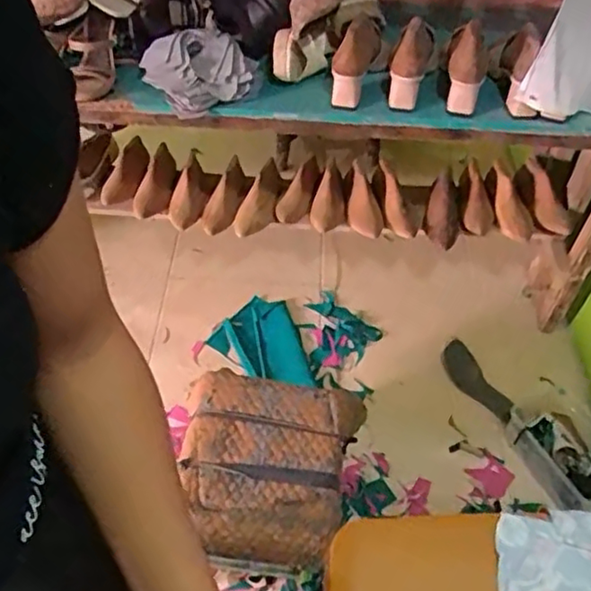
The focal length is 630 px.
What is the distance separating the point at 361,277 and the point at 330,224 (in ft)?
1.16

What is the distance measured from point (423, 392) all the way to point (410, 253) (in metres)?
0.50

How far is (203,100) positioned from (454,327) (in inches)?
37.46

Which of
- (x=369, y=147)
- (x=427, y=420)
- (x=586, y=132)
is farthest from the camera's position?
(x=369, y=147)

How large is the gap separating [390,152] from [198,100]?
128.6cm

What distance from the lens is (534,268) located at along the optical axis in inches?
66.82

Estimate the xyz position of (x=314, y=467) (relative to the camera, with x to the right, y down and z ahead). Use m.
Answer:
(0.032, 0.289, 1.056)

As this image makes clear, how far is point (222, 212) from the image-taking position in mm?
1491

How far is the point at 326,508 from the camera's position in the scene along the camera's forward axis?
100.1cm

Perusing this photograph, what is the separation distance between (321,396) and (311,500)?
0.612 feet

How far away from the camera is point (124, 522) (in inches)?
15.52

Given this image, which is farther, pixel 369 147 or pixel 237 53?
pixel 369 147

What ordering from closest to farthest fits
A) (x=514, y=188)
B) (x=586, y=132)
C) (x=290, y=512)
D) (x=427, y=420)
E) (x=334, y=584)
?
(x=334, y=584) < (x=290, y=512) < (x=586, y=132) < (x=427, y=420) < (x=514, y=188)

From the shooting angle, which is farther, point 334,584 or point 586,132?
point 586,132

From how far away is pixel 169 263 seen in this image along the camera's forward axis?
1.77 meters

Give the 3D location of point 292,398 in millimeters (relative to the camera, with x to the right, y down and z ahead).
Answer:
(-6, 184, 1127)

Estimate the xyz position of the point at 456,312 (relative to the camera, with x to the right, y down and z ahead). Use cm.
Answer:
(44.2, 4.6, 172.6)

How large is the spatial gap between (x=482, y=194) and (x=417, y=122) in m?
0.54

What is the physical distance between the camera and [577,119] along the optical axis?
3.677 feet

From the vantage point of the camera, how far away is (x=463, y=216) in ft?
4.93

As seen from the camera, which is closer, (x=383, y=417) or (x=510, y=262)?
(x=383, y=417)

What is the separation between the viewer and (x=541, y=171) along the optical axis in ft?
4.87

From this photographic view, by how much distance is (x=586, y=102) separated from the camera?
1095 mm
